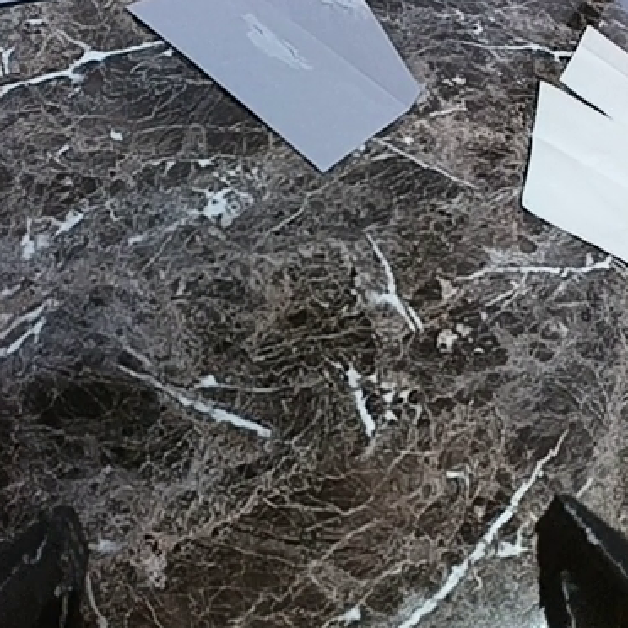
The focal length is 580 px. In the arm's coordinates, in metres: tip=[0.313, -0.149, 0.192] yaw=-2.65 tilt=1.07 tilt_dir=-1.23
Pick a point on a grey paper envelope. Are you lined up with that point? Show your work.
Grey paper envelope: pixel (291, 43)
Spot straight below the gripper: (210, 573)
Error right in the picture ≈ 0.033 m
Error up in the picture ≈ 0.379 m
Picture right, in the arm's axes = (cos(yaw), sin(yaw)) = (cos(-2.65), sin(-2.65)) = (-0.882, -0.472)
Picture up, in the arm's axes = (-sin(yaw), cos(yaw)) = (0.472, -0.882)
Move = error right × picture right + error up × picture up = 0.033 × (-0.882, -0.472) + 0.379 × (0.472, -0.882) = (0.150, -0.350) m
New position = tip + move = (0.313, -0.149) + (0.150, -0.350) = (0.463, -0.499) m
Length of the move = √(0.150² + (-0.350)²) = 0.381 m
Lined up (within 0.02 m)? 0.381 ≥ 0.02, so no
